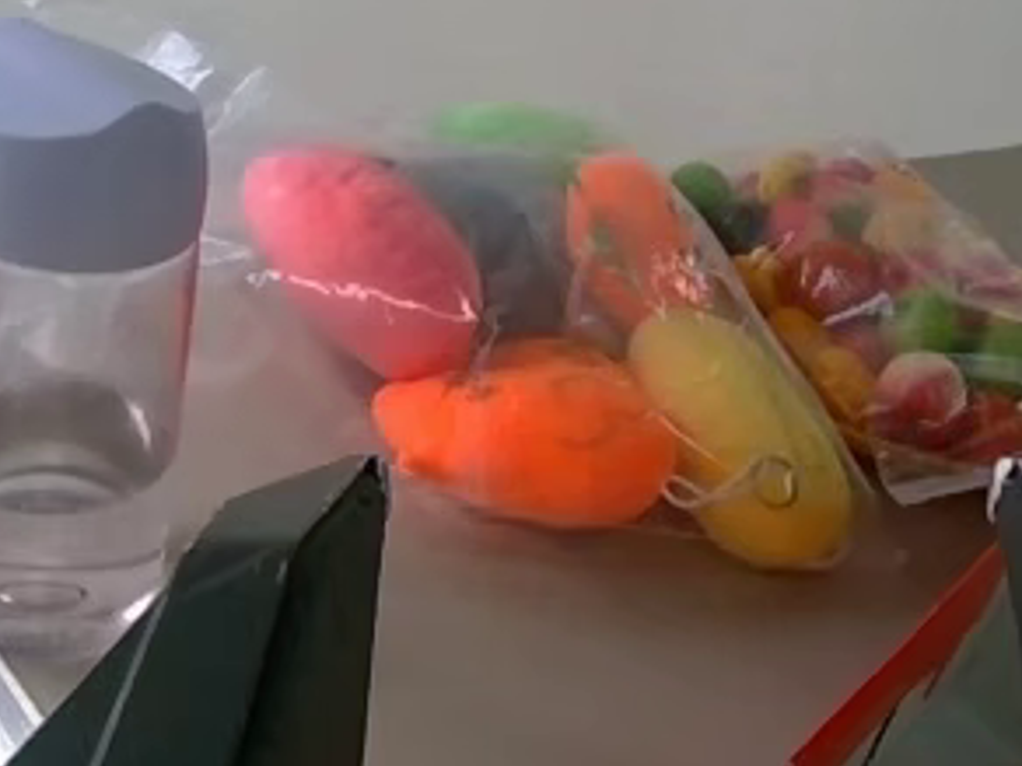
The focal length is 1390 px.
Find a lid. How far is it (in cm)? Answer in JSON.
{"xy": [71, 148], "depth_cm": 29.4}
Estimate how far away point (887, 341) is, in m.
0.50
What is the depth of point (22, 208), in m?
0.30
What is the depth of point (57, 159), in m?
0.29
